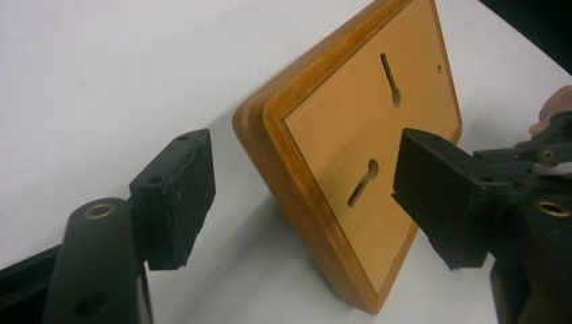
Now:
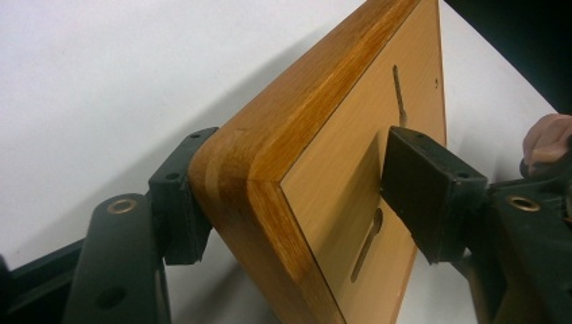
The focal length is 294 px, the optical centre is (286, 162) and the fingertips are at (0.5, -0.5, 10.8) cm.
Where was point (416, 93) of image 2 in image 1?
[411, 75]
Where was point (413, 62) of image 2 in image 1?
[406, 50]
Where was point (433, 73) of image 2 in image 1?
[434, 60]
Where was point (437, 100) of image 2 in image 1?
[442, 83]
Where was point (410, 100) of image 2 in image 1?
[404, 80]
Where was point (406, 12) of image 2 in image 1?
[393, 13]
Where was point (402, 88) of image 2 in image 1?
[393, 70]
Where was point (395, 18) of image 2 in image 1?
[380, 18]
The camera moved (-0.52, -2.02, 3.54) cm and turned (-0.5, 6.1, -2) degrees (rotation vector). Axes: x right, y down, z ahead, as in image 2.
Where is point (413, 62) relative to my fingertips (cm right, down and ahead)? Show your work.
In image 1: (406, 50)
Lens distortion: small
Without the rotation = (406, 50) rotated by (0.5, -6.1, 2) degrees = (375, 55)
Shift in x = 375 - 413 = -38 px
Pixels from centre = 375 - 286 = 89 px
Depth = (focal length · move right - pixels from centre · move ahead) / shift = (294 · (-0.52) - 89 · 3.54) / (-38) = (-152.88 - 315.06) / (-38) = -467.94 / (-38) = 12.3 cm
Right of the camera = (x - centre x) · depth / focal length = (413 - 286) · 12.3 / 294 = 5.3 cm
Down from the camera = (y - centre y) · depth / focal length = (62 - 162) · 12.3 / 294 = -4.2 cm
From the fingertips = (right, down, depth) - fingertips = (5.3, -4.2, 12.3) - (0.5, -0.5, 10.8) = (4.8, -3.7, 1.5) cm
If I closed now, would that point be between the fingertips? no
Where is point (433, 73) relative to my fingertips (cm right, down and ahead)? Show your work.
In image 1: (434, 60)
Lens distortion: small
Without the rotation = (434, 60) rotated by (0.5, -6.1, 2) degrees = (400, 66)
Shift in x = 400 - 433 = -33 px
Pixels from centre = 400 - 286 = 114 px
Depth = (focal length · move right - pixels from centre · move ahead) / shift = (294 · (-0.52) - 114 · 3.54) / (-33) = (-152.88 - 403.56) / (-33) = -556.44 / (-33) = 16.9 cm
Right of the camera ≈ 8.6 cm
Down from the camera ≈ -5.1 cm
From the fingertips = (right, down, depth) - fingertips = (8.6, -5.1, 16.9) - (0.5, -0.5, 10.8) = (8.1, -4.6, 6.1) cm
If I closed now, would that point be between the fingertips? no
